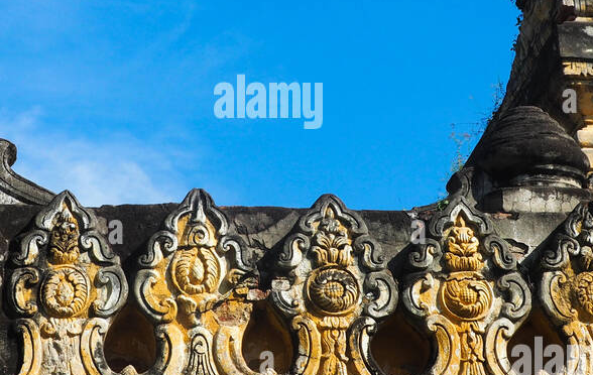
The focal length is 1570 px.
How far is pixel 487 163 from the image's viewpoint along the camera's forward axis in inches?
316

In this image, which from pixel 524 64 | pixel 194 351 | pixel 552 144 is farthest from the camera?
pixel 524 64

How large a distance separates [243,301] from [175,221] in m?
0.44

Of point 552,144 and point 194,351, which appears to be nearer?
point 194,351

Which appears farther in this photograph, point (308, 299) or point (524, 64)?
point (524, 64)

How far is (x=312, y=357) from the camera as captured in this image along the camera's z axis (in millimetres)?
6537

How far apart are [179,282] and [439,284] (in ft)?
3.63

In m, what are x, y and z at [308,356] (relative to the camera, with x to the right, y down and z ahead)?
(0.05, 0.70, 6.53)

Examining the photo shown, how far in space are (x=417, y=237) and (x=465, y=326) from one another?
47 cm

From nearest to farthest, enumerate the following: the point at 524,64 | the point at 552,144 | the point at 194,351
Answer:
the point at 194,351 < the point at 552,144 < the point at 524,64

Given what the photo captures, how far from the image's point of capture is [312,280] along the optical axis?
663 cm

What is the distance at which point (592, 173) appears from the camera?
28.2ft

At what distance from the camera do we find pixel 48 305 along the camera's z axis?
647 centimetres

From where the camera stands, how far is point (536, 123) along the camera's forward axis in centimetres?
819

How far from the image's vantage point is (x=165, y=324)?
256 inches

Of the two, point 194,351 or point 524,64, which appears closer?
point 194,351

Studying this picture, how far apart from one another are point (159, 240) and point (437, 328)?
122 cm

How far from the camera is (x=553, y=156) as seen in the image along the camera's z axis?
7.89 metres

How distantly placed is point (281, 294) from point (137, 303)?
23.6 inches

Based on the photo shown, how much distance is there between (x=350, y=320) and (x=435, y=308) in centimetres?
37

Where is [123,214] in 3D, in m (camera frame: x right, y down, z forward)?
(-0.76, 0.12, 6.87)

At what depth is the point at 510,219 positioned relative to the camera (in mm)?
7086

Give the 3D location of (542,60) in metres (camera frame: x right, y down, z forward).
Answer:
(1.64, -0.85, 10.56)
